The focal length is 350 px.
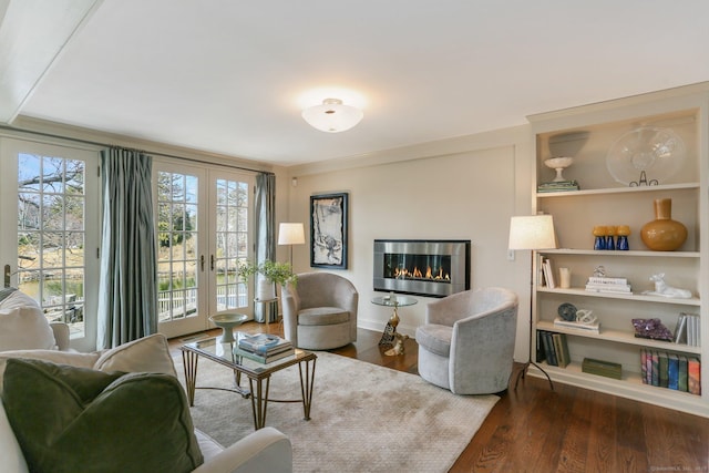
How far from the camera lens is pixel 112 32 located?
192cm

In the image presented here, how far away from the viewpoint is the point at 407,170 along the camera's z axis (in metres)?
4.55

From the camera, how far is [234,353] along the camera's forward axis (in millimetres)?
2406

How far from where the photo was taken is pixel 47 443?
2.80 feet

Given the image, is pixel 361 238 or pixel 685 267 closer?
pixel 685 267

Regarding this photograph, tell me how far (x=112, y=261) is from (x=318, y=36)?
3.31 m

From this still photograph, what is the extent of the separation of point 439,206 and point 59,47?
3618mm

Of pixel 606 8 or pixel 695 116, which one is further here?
pixel 695 116

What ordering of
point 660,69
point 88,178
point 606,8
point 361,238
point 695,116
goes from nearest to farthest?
point 606,8 → point 660,69 → point 695,116 → point 88,178 → point 361,238

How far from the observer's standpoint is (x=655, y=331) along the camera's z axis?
2.84 metres

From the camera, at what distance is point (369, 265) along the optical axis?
4945 millimetres

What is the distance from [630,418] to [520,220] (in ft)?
5.34

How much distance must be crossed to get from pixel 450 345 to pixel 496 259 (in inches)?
55.1

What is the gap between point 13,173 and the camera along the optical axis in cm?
328

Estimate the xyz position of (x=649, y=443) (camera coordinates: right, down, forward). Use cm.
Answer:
(188, 132, 222)

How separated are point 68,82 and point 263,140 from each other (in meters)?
1.88

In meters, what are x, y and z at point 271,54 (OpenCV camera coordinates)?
(-0.51, -1.13, 2.17)

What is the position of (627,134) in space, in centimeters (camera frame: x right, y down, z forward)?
(236, -88, 301)

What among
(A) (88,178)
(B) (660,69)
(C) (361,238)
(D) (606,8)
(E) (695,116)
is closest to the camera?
(D) (606,8)

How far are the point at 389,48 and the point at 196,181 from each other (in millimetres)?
3479

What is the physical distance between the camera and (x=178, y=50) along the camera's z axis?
211cm

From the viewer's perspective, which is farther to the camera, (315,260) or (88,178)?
(315,260)

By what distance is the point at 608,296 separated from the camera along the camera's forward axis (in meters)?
2.96
